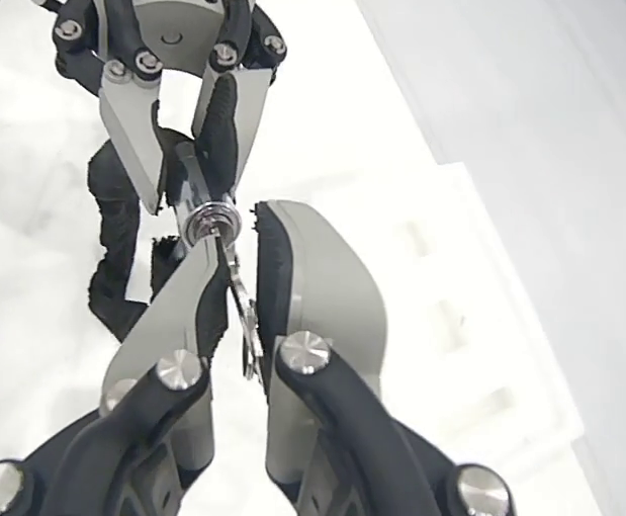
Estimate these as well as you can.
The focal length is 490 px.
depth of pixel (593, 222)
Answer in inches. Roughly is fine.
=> 64 in.
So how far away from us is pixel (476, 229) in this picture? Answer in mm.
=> 544 mm.
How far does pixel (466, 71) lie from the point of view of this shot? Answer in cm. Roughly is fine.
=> 160 cm.
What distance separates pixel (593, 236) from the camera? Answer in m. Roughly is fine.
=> 1.60 m.
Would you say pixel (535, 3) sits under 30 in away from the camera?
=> No.
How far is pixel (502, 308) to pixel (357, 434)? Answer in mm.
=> 490 mm.
